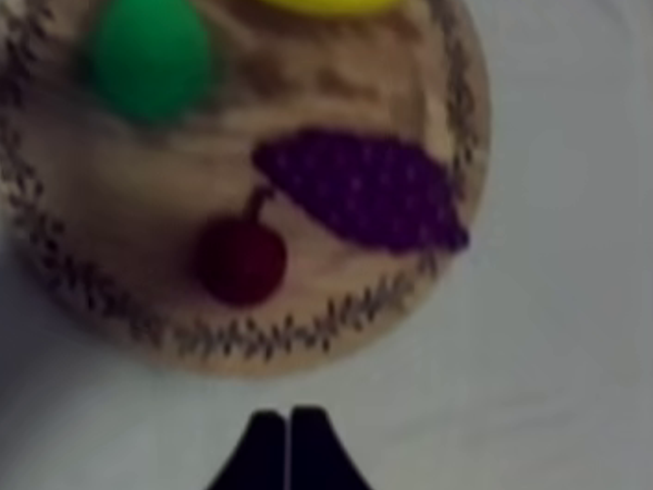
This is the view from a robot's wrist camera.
depth of the wooden board at column 73, row 293:
357 mm
distance from camera to pixel column 283, row 132:
407 mm
pixel column 607, row 63 depth:
503 mm
deeper of pixel column 589, row 37 and pixel column 180, row 159:
pixel column 589, row 37
pixel column 189, row 45 depth (from camera):
338 mm
pixel column 17, row 387 z-depth:
358 mm
